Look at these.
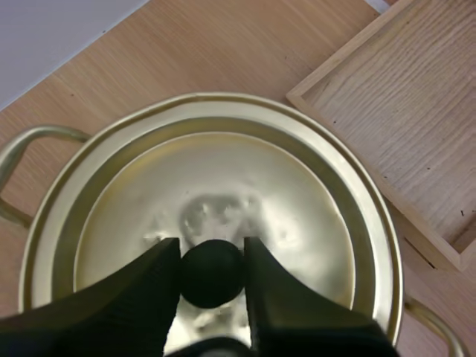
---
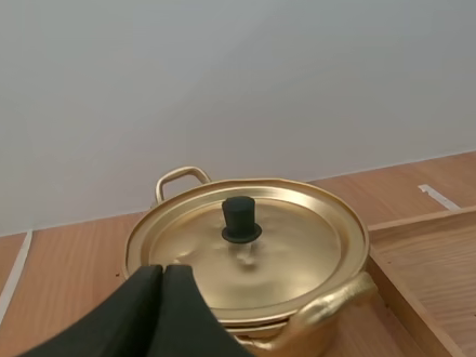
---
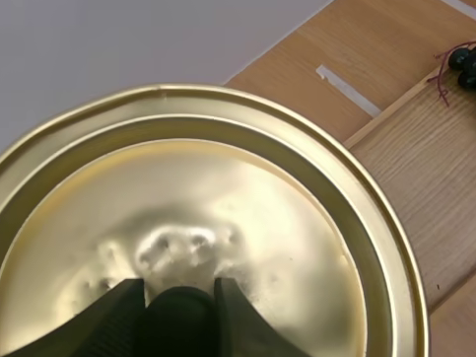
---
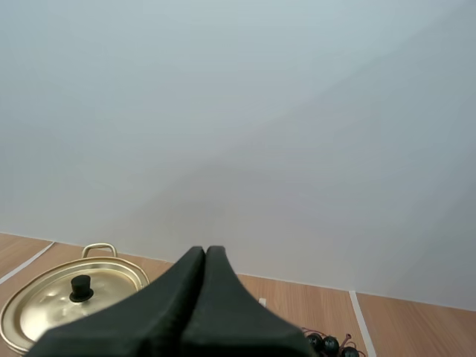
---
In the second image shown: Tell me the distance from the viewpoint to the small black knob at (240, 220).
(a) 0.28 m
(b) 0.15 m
a
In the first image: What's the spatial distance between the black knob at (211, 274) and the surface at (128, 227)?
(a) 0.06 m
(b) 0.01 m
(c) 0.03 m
a
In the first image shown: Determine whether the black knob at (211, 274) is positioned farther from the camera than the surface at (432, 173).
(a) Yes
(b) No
b
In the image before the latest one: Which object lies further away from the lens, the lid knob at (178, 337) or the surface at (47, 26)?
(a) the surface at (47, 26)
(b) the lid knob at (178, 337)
a
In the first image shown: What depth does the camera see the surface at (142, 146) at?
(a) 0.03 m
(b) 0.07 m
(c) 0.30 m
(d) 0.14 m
d
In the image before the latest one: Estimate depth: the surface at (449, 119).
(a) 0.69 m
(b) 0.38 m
b
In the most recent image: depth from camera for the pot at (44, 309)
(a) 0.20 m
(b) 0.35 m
b
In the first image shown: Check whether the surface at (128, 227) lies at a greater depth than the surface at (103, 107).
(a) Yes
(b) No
b
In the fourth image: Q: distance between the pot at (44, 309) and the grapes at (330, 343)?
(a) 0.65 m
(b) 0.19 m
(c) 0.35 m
c
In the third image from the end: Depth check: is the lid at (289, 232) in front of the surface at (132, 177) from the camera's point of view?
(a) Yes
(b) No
a
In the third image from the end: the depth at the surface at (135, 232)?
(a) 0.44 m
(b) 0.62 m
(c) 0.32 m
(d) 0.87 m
c
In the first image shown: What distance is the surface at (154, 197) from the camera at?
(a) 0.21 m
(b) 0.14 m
b
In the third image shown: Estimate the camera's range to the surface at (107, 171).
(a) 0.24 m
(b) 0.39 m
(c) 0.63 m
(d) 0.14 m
d
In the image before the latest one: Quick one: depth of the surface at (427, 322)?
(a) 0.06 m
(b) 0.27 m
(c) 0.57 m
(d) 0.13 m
d
